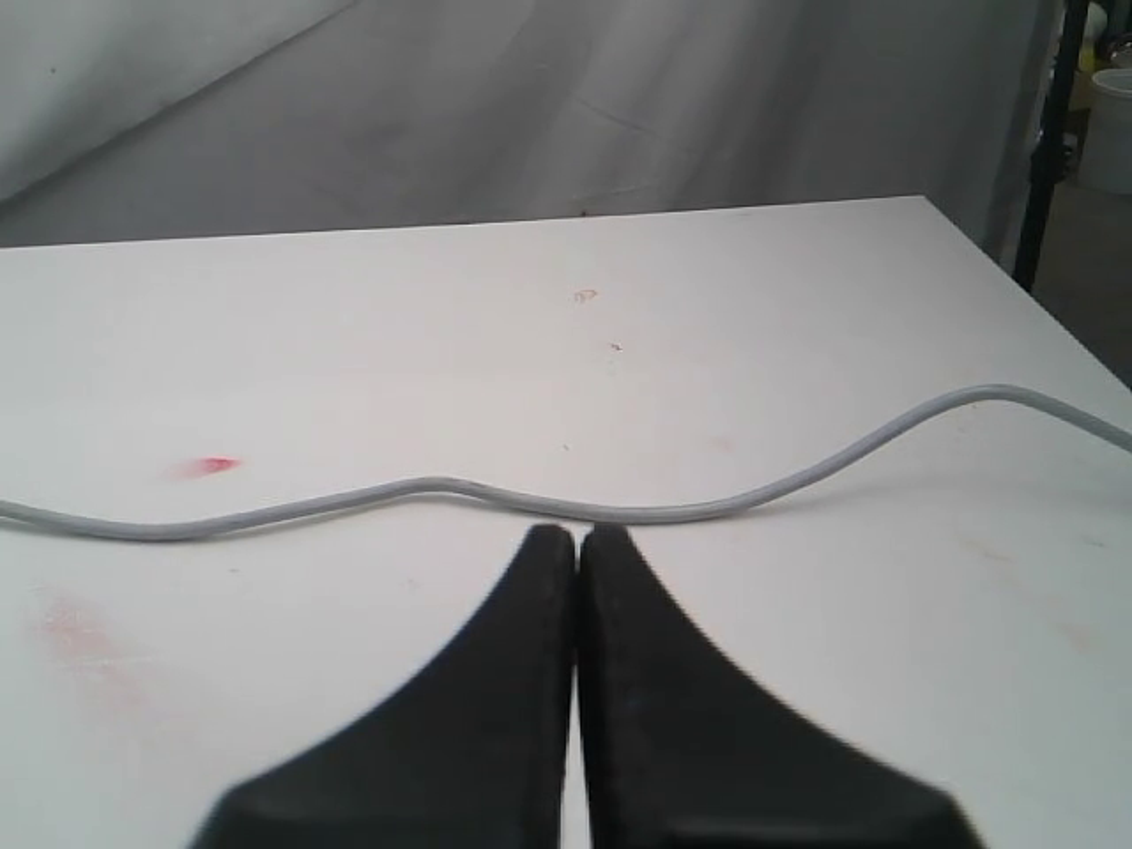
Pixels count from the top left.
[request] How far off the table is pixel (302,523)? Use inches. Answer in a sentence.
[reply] Its height is 0.0 inches.
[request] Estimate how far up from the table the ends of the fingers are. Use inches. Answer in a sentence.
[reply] The tips are 7.0 inches up.
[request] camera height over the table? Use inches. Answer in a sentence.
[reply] The camera is at 10.7 inches.
